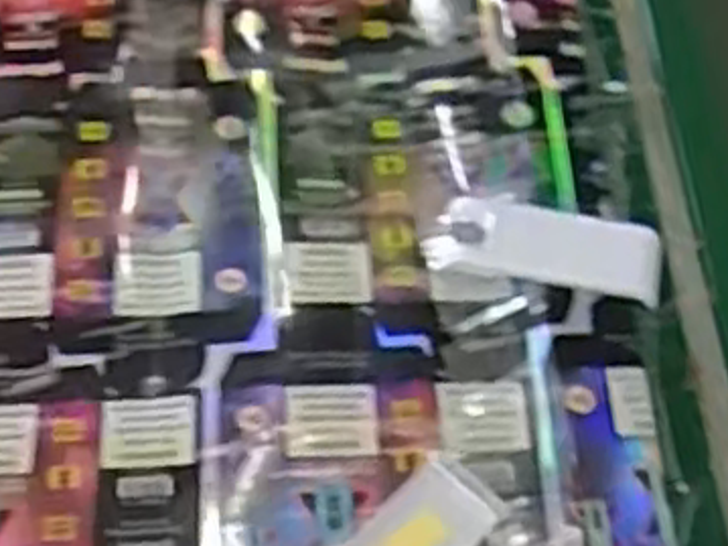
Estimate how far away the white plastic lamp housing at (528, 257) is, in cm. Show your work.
Endpoints: (422, 241), (660, 282)
Physical size: about 11.5 cm
Size in the image = sqrt((660 - 422)^2 + (282 - 241)^2) = 242 px
Focal length: about 1290 px
Distance from the camera = focal length * physical size / size in the image = 1290 * 11.5 / 242 = 61.3 cm
